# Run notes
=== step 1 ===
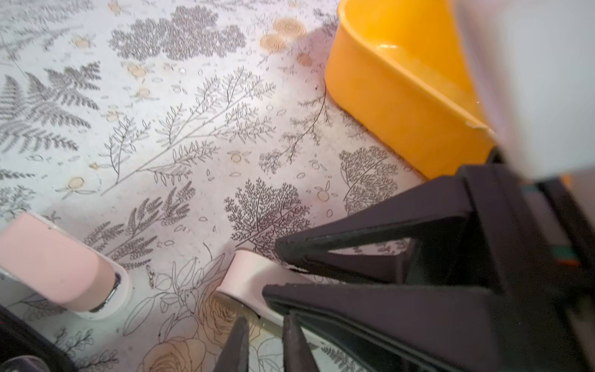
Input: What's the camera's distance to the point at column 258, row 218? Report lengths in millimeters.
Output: 175 millimeters.
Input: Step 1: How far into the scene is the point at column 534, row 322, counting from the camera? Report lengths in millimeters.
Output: It's roughly 69 millimeters from the lens.
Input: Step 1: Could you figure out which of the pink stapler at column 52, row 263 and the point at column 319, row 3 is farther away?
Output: The point at column 319, row 3 lies farther out.
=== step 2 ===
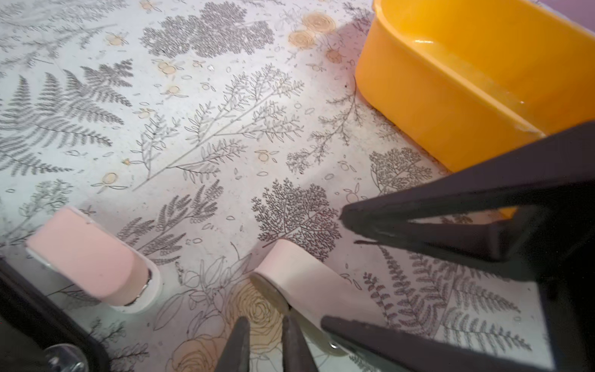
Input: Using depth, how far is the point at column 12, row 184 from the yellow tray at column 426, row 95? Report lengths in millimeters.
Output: About 286 millimeters.
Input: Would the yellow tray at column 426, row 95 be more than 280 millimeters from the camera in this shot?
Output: nope
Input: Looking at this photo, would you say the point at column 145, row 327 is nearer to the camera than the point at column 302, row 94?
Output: yep
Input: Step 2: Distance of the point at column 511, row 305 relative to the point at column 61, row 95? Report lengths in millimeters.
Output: My estimate is 353 millimeters.
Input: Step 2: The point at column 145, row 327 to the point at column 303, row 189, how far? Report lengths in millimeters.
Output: Just about 124 millimeters.
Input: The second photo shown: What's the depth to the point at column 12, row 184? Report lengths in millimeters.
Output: 142 millimeters.
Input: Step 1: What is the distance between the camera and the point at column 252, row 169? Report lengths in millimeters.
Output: Somewhere near 193 millimeters.
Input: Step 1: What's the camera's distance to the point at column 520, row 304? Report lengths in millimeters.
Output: It's about 71 millimeters away.
